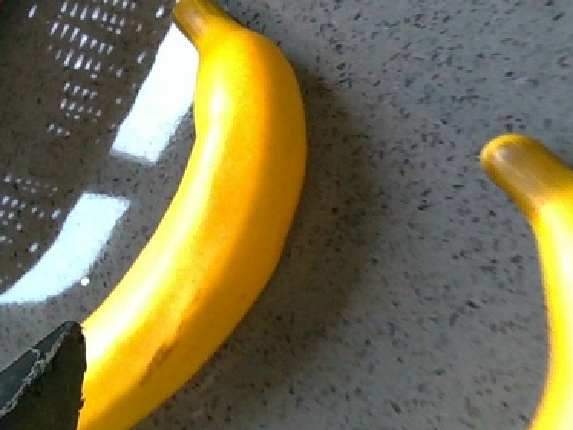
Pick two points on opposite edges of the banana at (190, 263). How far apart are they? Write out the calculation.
Actual size: about 13.2 cm
Edge pixels: (146, 416), (257, 34)
Size in pixels = sqrt((257 - 146)^2 + (416 - 34)^2) = 398 px
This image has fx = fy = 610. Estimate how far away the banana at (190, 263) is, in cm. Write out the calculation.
Distance = focal length * actual size / size in pixels = 610 * 13.2 / 398 = 20.2 cm
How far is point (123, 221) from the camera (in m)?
0.241
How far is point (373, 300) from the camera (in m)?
0.203
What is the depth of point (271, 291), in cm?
21.6
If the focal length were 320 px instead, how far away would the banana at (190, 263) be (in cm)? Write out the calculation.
Distance = focal length * actual size / size in pixels = 320 * 13.2 / 398 = 10.6 cm
